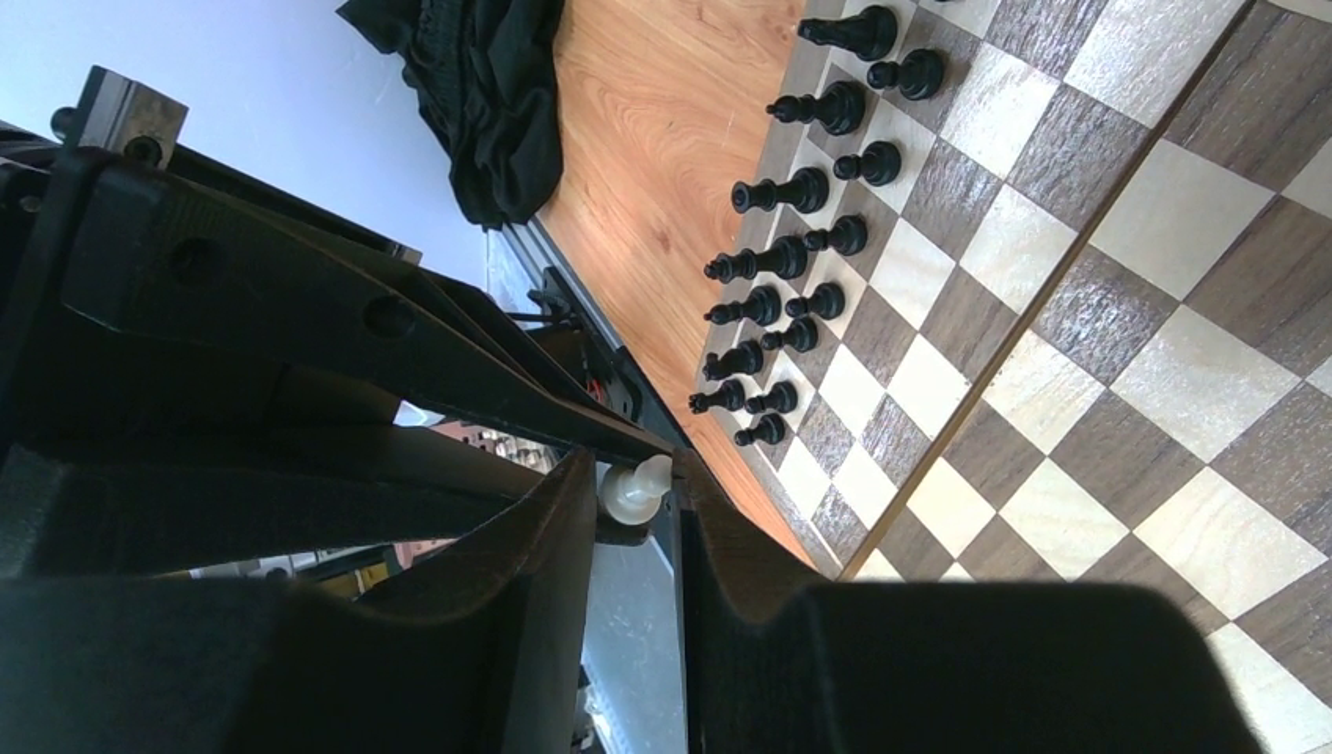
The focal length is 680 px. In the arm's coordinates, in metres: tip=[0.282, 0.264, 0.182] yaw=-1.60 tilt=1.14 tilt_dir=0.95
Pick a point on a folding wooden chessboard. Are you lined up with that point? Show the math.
Folding wooden chessboard: at (1061, 420)
Spot straight below the gripper: (632, 461)
Offset right in the image ~ 0.014 m
Offset up in the image ~ -0.013 m, after correcting for the viewing angle (in raw pixels, the point is above the landing spot)
Image right, in the arm's axes = (cos(yaw), sin(yaw)) = (cos(-1.60), sin(-1.60)) = (-0.029, -1.000)
Image up, in the arm's axes = (-sin(yaw), cos(yaw)) = (1.000, -0.029)
Move = offset right * image right + offset up * image up = 0.014 * (-0.029, -1.000) + (-0.013) * (1.000, -0.029) = (-0.013, -0.014) m
Target = tip + move = (0.282, 0.264) + (-0.013, -0.014) = (0.269, 0.250) m
Length of the move = sqrt((-0.013)**2 + (-0.014)**2) = 0.019 m
Lined up (within 0.02 m)? 0.019 < 0.02, so yes
